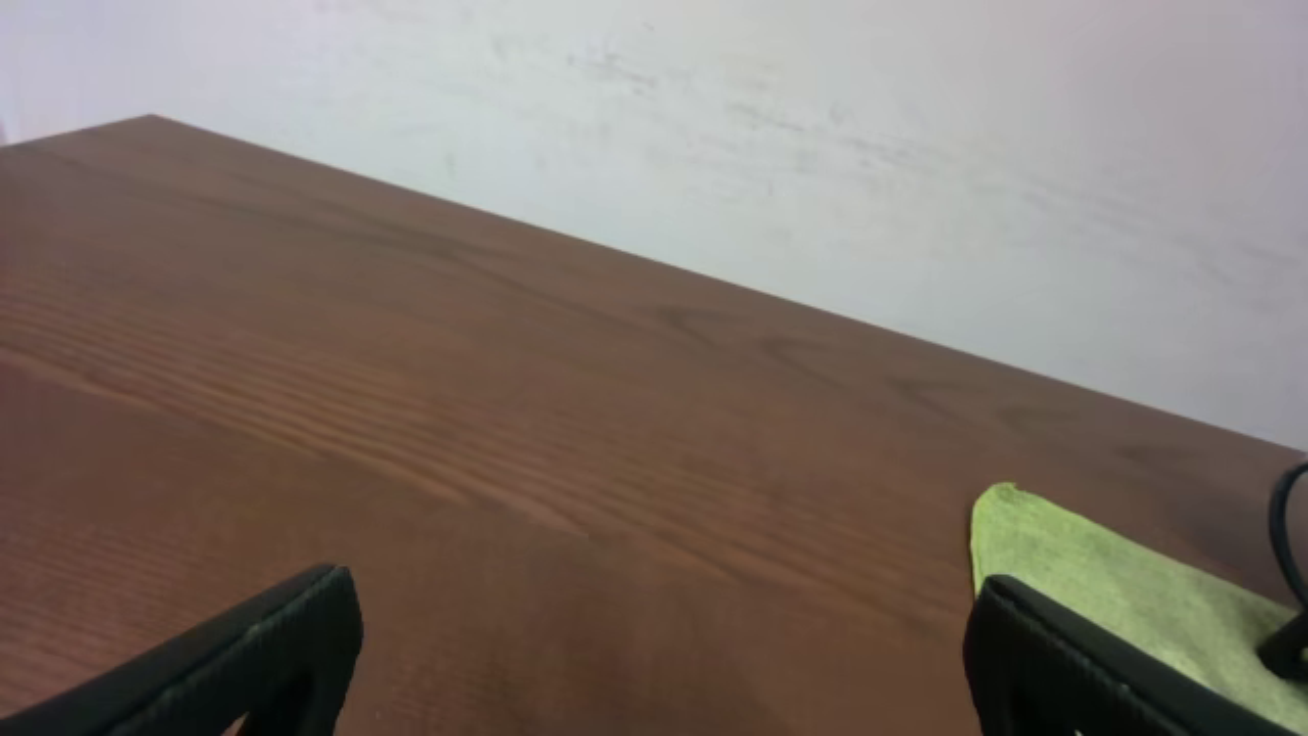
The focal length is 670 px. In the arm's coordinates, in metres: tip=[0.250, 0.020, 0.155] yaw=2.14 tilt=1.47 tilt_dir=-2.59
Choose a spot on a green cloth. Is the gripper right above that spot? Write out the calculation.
Green cloth: at (1178, 612)
Going straight down, the gripper lands: below the image
Offset right in the image ≈ 0.353 m
Offset up in the image ≈ 0.190 m
Image right, in the arm's axes = (cos(yaw), sin(yaw)) = (cos(2.14), sin(2.14)) = (-0.539, 0.842)
Image up, in the arm's axes = (-sin(yaw), cos(yaw)) = (-0.842, -0.539)
Move = offset right × image right + offset up × image up = 0.353 × (-0.539, 0.842) + 0.190 × (-0.842, -0.539) = (-0.350, 0.195) m
New position = tip + move = (0.250, 0.020) + (-0.350, 0.195) = (-0.100, 0.215) m
Length of the move = √((-0.350)² + 0.195²) = 0.401 m
Lined up (within 0.02 m)? 0.401 ≥ 0.02, so no
